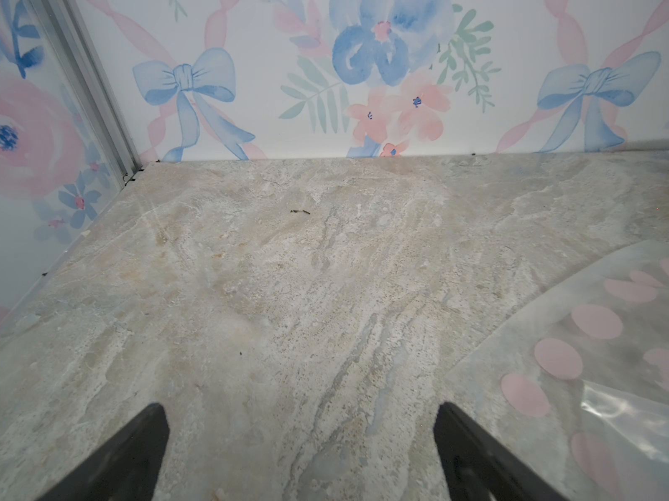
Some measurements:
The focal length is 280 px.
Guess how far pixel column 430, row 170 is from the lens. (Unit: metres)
Pixel column 430, row 170 sits about 0.391m away.
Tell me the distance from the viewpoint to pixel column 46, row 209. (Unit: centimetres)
Maybe 30.2cm.
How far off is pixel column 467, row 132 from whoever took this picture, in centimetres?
The depth is 45.2cm.
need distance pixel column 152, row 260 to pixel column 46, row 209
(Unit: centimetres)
Estimated: 18.6cm.
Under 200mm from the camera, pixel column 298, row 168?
no
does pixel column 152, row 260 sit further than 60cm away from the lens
no
